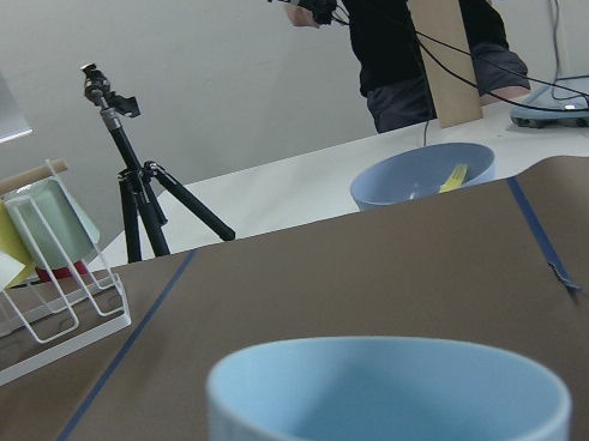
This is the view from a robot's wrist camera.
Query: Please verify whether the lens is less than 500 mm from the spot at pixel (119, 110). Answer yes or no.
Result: No.
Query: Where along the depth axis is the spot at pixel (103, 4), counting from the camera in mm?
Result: 2473
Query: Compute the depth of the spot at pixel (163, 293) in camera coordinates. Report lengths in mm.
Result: 636
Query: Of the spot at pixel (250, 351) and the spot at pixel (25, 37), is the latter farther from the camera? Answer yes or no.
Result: Yes.
